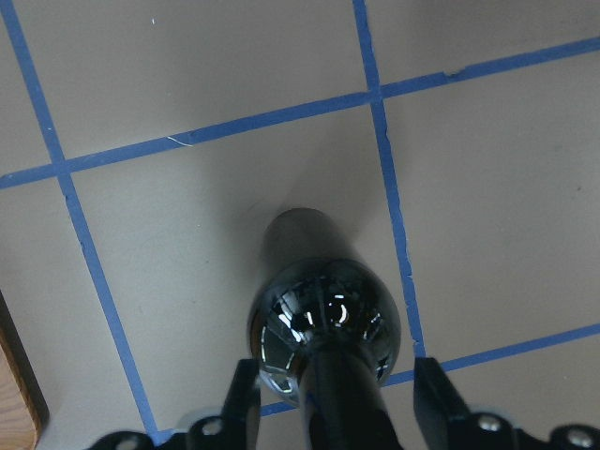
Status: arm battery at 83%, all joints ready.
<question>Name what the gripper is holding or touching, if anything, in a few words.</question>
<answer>Nothing, as far as can be seen</answer>
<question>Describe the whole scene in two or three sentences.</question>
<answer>A dark, glossy, bottle-like object is seen from above on a pale surface marked with a grid of blue lines. Black gripper fingers sit on either side of its narrow upper part at the bottom of the view. Part of a brown, wood-like item shows at the left edge.</answer>
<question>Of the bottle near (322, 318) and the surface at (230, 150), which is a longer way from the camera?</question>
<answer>the surface at (230, 150)</answer>
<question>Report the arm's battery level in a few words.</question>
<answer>83%</answer>
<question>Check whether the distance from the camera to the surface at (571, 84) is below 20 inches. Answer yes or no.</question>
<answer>yes</answer>
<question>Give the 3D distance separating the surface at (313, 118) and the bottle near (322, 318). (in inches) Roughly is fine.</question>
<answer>7 inches</answer>
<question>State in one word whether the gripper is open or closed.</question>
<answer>Open</answer>
